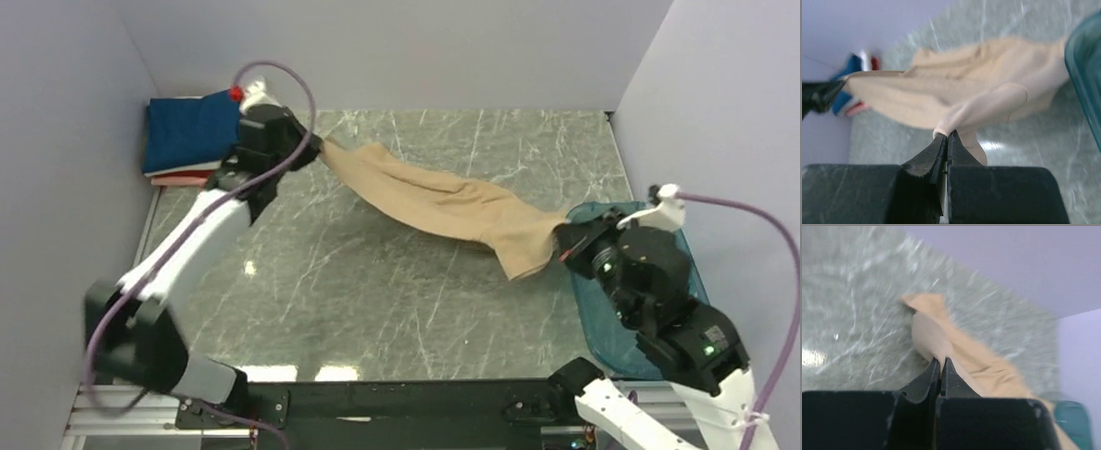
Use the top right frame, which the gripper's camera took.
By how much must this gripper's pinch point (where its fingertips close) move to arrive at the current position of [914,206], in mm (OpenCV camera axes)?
(-6, 7, -101)

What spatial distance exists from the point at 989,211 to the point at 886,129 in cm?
73.7

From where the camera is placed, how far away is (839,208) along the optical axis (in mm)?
29

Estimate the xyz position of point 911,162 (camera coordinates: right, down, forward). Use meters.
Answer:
(-0.020, 0.023, 0.083)

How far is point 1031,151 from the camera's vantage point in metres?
0.402

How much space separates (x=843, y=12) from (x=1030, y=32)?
2.113ft

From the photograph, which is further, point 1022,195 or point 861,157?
point 861,157

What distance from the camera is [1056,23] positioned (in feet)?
1.418

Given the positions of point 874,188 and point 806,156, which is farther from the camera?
point 806,156

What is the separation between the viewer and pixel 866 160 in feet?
2.427

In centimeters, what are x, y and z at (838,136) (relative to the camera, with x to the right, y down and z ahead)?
(-54.7, 11.9, 84.9)

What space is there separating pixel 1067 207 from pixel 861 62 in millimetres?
876

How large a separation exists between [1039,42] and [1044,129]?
0.213 metres

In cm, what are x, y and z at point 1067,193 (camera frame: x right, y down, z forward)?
(21.5, 15.9, 35.0)

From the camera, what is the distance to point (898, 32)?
2.506 ft

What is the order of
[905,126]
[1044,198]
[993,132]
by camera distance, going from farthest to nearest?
[905,126] → [993,132] → [1044,198]

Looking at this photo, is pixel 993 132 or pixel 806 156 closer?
pixel 993 132

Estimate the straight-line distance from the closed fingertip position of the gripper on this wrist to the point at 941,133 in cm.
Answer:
1.5

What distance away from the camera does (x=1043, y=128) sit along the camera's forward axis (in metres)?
0.399

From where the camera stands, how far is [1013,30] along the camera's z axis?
49.4 centimetres

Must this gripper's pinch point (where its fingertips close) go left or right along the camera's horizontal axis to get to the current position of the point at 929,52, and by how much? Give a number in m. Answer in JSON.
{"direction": "left", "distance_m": 0.084}

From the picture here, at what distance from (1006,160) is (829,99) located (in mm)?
453

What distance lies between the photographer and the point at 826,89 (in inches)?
17.53

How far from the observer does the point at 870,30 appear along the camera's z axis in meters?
0.740

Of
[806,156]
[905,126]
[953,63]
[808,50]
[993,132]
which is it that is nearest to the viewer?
[993,132]

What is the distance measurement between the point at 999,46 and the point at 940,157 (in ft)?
1.414

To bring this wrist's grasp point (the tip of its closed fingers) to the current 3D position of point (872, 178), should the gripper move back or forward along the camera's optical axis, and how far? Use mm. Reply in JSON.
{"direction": "back", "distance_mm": 117}
